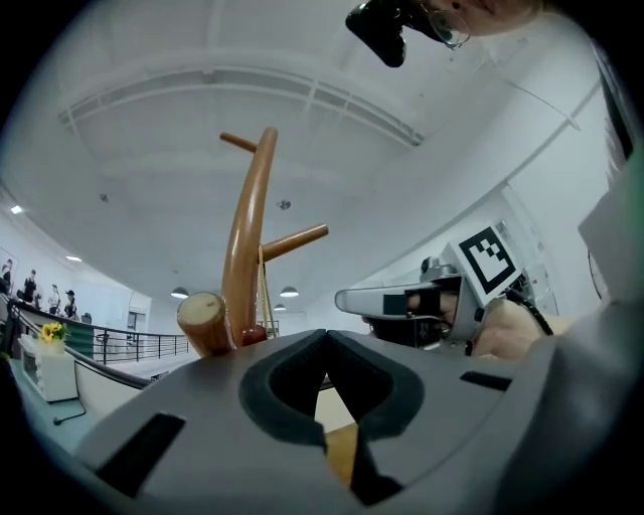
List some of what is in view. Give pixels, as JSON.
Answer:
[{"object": "thin cord", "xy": [264, 291]}]

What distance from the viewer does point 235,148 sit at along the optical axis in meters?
1.80

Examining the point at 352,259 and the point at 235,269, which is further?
the point at 352,259

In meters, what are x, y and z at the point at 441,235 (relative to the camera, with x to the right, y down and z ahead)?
(1.945, -0.332, 2.137)

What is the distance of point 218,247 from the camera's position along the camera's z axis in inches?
151.70

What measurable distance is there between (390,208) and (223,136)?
2659mm

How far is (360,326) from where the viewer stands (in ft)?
11.74

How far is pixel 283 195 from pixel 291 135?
1.18 m

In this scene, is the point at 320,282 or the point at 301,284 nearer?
the point at 320,282

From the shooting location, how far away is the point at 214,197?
2498 millimetres

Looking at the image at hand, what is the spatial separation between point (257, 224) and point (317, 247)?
442.9 centimetres

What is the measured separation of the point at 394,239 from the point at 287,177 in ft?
7.04

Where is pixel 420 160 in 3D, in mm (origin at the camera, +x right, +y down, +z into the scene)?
(1426, -1415, 1805)

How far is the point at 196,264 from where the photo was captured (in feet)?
13.81

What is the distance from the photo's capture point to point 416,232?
202.6 cm

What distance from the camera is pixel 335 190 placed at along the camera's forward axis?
112.19 inches

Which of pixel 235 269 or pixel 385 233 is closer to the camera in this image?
pixel 235 269

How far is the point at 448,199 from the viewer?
1.53 metres
